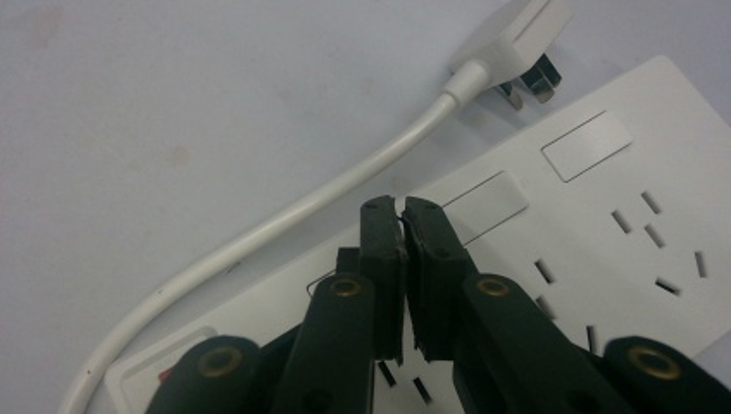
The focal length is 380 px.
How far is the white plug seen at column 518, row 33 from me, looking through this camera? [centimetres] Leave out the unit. 12
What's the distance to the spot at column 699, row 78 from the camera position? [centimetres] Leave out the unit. 16
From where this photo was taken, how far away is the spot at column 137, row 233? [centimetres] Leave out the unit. 14
